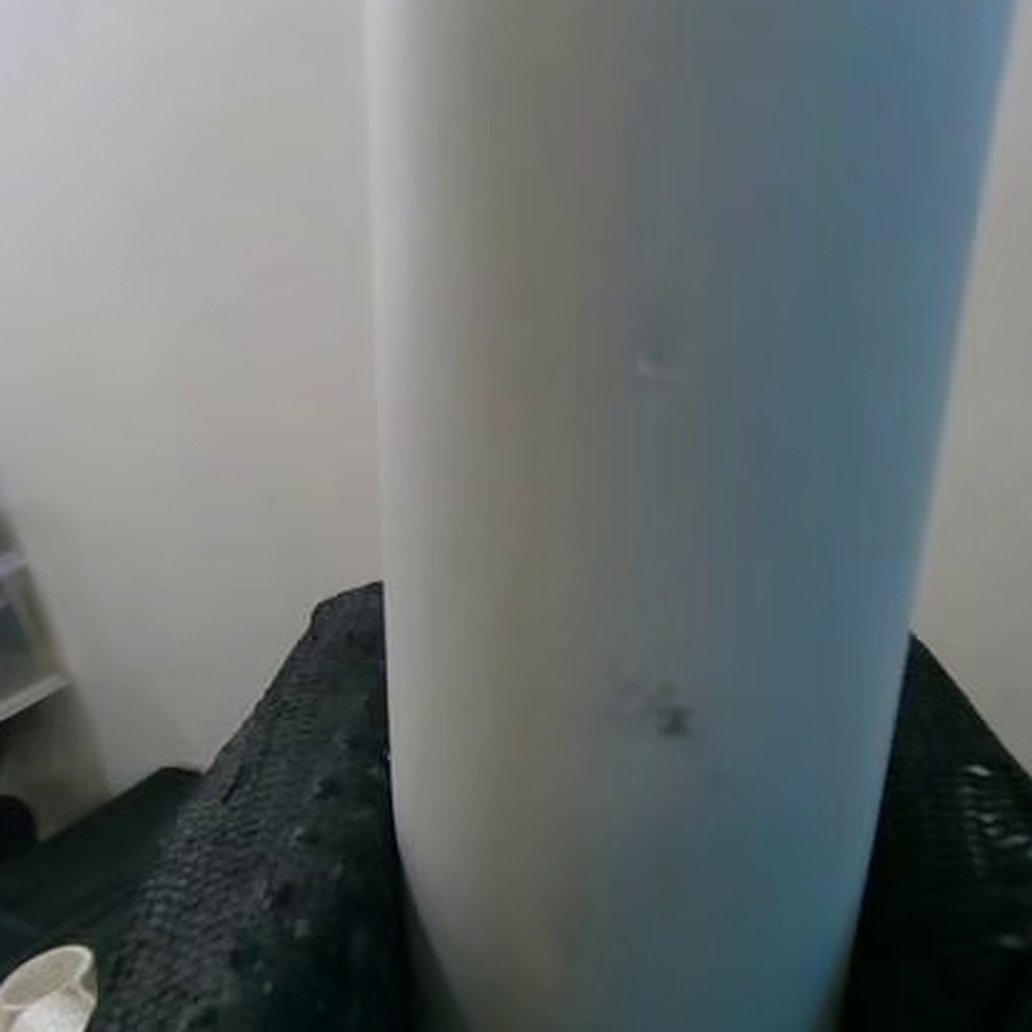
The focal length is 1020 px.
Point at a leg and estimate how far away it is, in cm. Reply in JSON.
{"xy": [670, 545], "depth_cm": 5.5}
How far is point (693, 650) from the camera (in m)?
0.055
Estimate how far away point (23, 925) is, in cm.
83.6
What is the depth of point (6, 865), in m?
0.945
